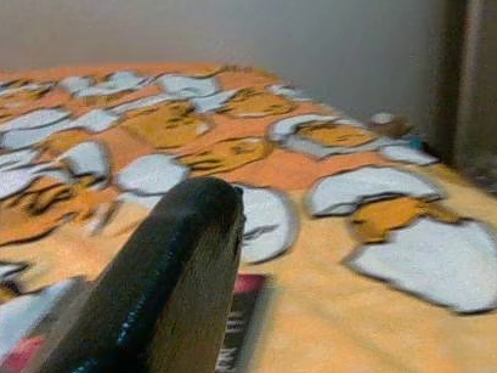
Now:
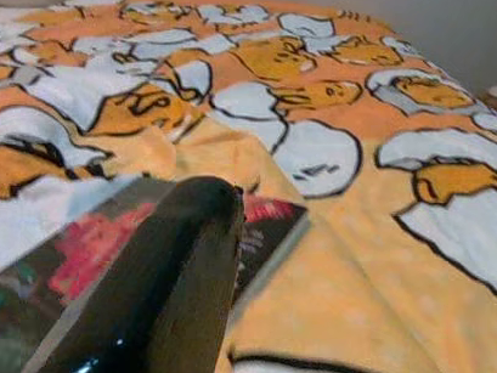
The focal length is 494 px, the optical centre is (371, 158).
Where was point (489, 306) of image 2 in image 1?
[457, 327]
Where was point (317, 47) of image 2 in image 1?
[207, 107]
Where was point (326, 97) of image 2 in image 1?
[235, 157]
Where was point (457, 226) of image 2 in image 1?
[403, 259]
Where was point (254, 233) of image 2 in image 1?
hidden
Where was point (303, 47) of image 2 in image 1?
[192, 109]
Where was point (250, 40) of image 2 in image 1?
[135, 110]
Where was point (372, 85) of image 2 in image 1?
[275, 137]
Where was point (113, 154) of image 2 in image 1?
[27, 265]
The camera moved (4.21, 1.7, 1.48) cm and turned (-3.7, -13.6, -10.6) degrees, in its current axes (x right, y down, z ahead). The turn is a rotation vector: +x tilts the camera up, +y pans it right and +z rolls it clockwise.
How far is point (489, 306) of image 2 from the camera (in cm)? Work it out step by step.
Same point in image 1: (457, 327)
Lens distortion: small
Corrected for the turn = (457, 327) rotated by (3.7, 13.6, 10.6) degrees = (549, 326)
Disparity in x = 549 - 489 = 60 px
Pixels from centre = 549 - 371 = 178 px
Depth = (focal length * move right - pixels from centre * move ahead) / disparity = (494 * 4.21 - 178 * 1.48) / 60 = (2079.74 - 263.44) / 60 = 1816.3 / 60 = 30.3 cm
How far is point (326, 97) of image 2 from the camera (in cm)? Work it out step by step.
Same point in image 1: (235, 157)
Lens distortion: small
Corrected for the turn = (235, 157) rotated by (3.7, 13.6, 10.6) degrees = (360, 112)
Disparity in x = 360 - 326 = 34 px
Pixels from centre = 360 - 371 = -11 px
Depth = (focal length * move right - pixels from centre * move ahead) / disparity = (494 * 4.21 - (-11) * 1.48) / 34 = (2079.74 - (-16.28)) / 34 = 2096.02 / 34 = 61.6 cm
